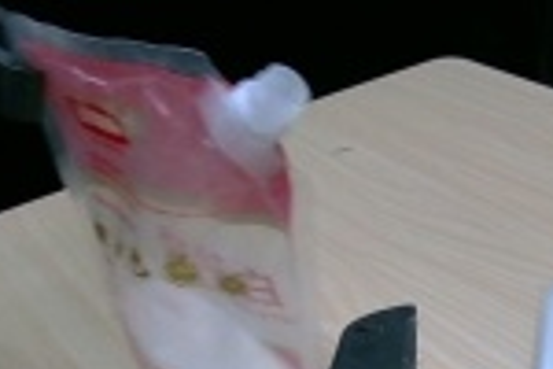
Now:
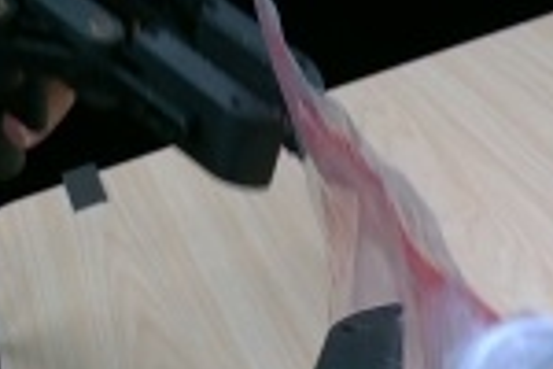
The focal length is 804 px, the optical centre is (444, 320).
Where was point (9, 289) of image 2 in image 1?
out of view
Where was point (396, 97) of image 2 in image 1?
hidden
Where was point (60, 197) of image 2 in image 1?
out of view
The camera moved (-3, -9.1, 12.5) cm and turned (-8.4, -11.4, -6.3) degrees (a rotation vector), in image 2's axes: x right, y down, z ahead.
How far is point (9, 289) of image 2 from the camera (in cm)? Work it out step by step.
Same point in image 1: out of view, so can't triangulate
Estimated depth ~ 42.8 cm
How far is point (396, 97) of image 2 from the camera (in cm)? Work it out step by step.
Same point in image 1: hidden, so can't triangulate
Estimated depth ~ 53.3 cm
